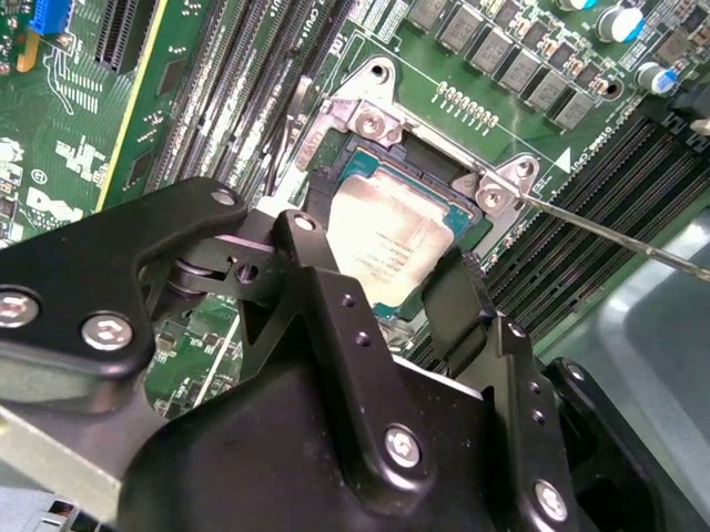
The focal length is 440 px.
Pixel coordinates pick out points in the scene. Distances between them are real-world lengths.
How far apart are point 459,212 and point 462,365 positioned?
0.176ft

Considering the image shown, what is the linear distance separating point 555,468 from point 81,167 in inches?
6.33

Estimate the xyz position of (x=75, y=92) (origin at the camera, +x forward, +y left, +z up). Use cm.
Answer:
(13.4, 8.5, 5.3)

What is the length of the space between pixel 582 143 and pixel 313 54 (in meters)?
0.09

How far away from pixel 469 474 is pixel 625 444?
0.05 metres

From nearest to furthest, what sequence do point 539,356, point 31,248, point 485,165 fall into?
1. point 31,248
2. point 485,165
3. point 539,356

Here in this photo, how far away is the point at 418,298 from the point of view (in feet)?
0.56

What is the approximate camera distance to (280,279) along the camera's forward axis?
0.349 ft

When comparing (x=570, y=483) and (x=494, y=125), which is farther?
(x=494, y=125)

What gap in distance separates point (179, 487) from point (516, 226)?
0.14 metres

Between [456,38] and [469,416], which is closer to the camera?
[469,416]

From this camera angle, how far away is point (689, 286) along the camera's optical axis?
0.15 m

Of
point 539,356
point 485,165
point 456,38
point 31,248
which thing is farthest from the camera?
point 539,356

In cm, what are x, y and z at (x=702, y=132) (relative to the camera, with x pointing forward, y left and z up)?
(12.2, -9.8, 3.7)

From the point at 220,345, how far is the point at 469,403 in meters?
0.13

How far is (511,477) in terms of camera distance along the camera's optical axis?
0.229 feet

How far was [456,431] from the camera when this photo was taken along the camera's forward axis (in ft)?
0.26

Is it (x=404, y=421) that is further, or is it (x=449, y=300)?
(x=449, y=300)

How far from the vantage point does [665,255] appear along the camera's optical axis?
0.10m

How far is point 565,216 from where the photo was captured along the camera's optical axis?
0.406 feet

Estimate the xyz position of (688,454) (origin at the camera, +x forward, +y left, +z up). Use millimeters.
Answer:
(123, -95, -54)

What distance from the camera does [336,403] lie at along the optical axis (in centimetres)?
6.7

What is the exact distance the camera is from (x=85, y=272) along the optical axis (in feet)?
0.22
